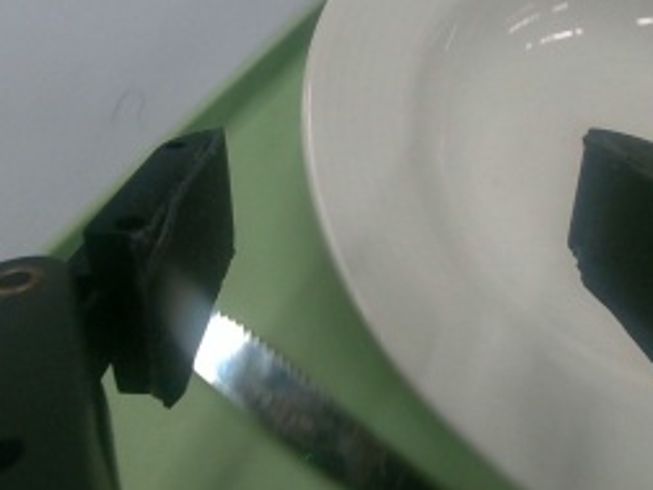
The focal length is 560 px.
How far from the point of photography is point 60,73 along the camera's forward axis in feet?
0.60

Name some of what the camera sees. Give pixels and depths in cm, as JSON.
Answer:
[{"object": "green tray", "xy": [273, 172], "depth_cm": 16.9}, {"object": "white deep plate", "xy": [597, 42], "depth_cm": 19.5}, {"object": "serrated blade", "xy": [299, 410], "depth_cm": 14.1}]

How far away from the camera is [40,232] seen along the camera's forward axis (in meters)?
0.16

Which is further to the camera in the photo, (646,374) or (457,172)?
(457,172)

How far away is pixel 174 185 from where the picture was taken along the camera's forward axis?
3.47 inches

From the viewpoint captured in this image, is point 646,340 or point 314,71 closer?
point 646,340

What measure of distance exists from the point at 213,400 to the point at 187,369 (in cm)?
5.6

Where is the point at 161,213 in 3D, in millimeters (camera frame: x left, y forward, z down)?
(23, 82, -5)

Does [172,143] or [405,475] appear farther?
[405,475]

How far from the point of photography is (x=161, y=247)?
0.08 meters

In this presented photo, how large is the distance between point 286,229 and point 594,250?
0.09m

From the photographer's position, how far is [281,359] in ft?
0.49

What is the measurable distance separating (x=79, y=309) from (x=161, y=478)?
0.258ft

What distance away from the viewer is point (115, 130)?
17.6cm

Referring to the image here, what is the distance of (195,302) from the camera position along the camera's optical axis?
94 millimetres

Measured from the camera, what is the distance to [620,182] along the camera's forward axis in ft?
0.30

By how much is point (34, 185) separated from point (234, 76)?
0.07 meters

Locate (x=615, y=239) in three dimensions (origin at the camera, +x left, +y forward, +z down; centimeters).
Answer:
(-5.0, 9.4, -0.1)
